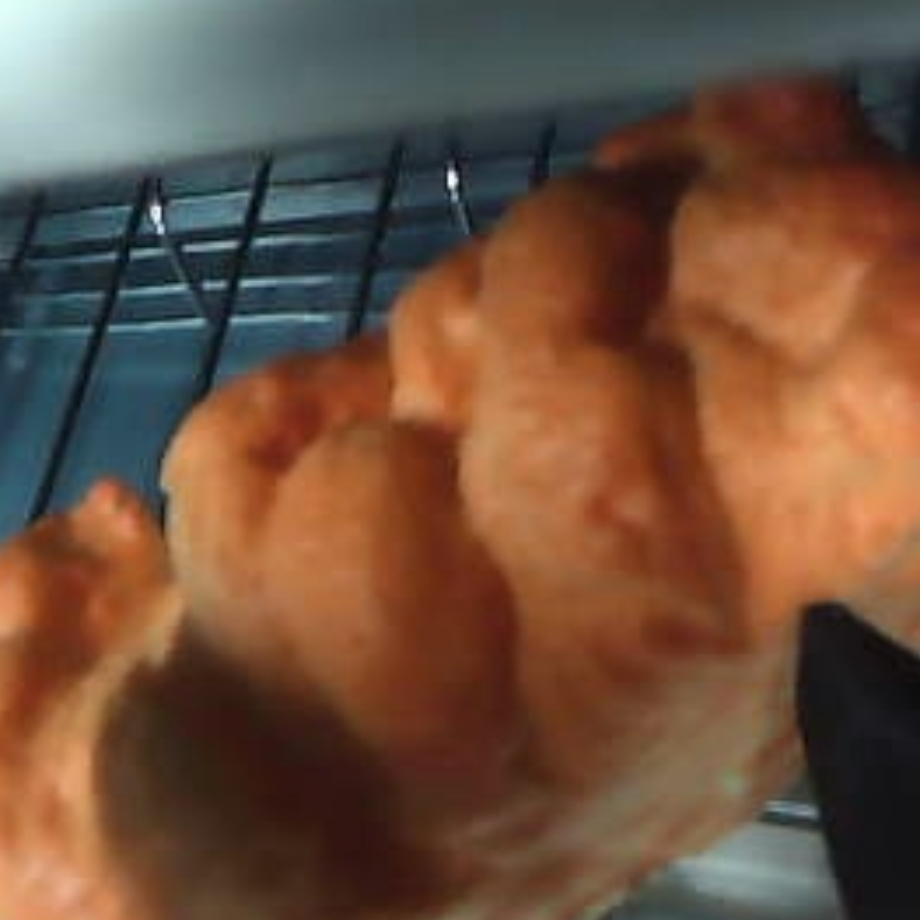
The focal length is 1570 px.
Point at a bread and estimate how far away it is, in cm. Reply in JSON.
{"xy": [515, 571], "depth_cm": 12.1}
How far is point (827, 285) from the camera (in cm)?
11.8
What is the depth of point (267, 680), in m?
0.128
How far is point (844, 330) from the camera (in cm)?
11.7
